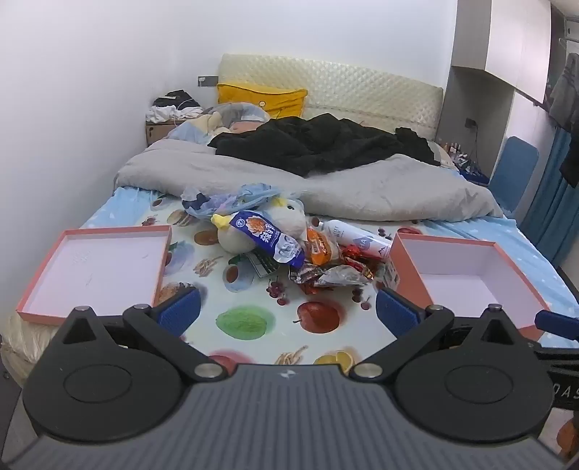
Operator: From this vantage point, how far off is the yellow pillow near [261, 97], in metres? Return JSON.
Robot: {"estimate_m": 1.78}
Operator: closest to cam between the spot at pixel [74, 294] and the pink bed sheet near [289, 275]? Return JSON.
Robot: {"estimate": null}
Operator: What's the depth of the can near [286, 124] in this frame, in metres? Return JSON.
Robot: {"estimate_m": null}
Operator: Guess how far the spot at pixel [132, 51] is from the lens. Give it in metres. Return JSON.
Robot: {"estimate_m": 1.20}
